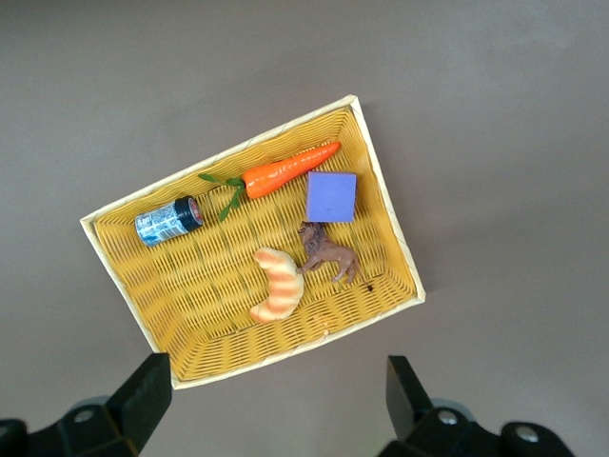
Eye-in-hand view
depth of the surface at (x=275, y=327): 56 cm
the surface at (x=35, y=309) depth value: 57 cm
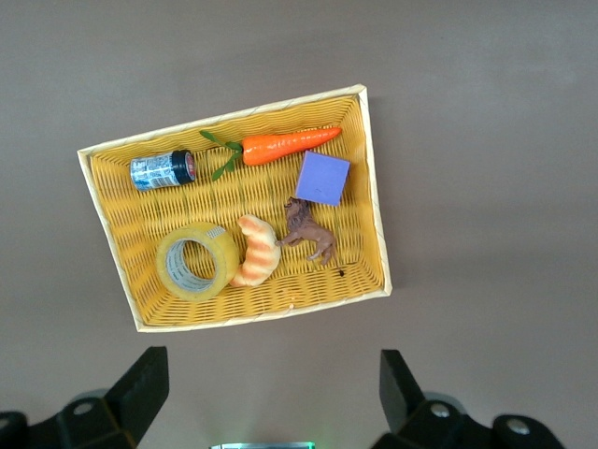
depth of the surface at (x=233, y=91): 52 cm
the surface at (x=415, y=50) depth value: 50 cm
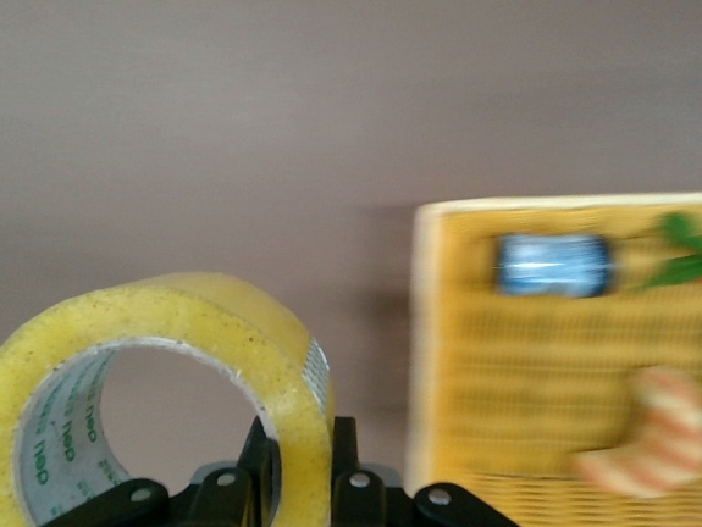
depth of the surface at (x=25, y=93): 40 cm
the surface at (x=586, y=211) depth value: 33 cm
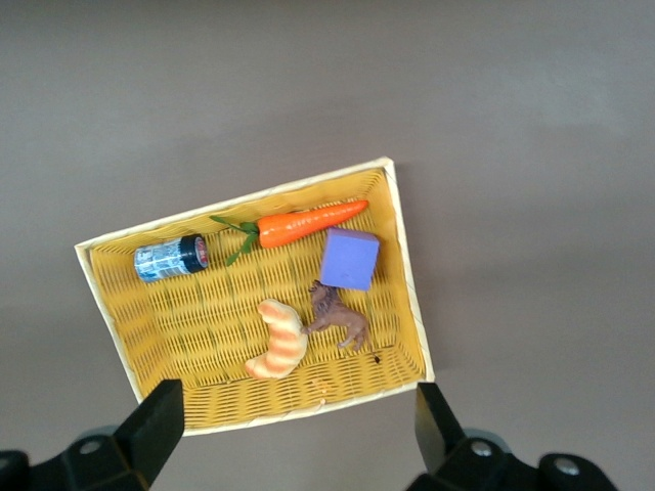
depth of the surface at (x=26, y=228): 53 cm
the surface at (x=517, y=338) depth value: 55 cm
